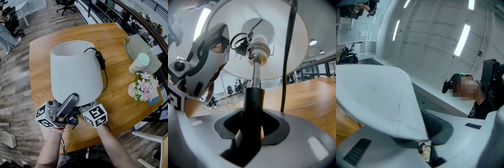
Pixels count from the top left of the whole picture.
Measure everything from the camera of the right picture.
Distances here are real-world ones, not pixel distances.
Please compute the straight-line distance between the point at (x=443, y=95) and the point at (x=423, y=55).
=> approx. 6.9 feet
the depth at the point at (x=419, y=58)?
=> approx. 8.4 feet
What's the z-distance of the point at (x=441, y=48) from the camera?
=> approx. 6.2 feet
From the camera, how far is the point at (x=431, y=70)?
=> approx. 8.1 feet
